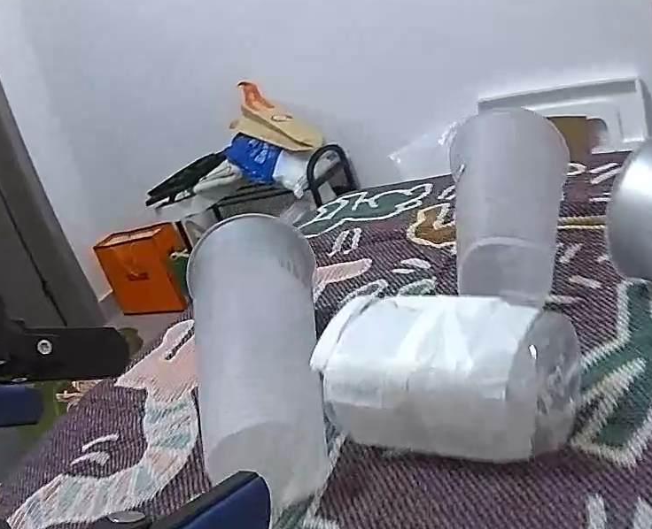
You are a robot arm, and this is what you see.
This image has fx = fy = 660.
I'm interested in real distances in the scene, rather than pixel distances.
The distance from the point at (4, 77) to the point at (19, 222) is 0.63 meters.
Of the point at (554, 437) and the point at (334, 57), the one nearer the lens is the point at (554, 437).
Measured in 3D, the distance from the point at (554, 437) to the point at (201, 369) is 0.17 meters.
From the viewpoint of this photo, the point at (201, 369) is 0.32 meters away.
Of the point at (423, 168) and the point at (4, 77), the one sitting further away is the point at (4, 77).
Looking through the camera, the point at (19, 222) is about 2.64 meters away.
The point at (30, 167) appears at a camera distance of 2.56 meters.
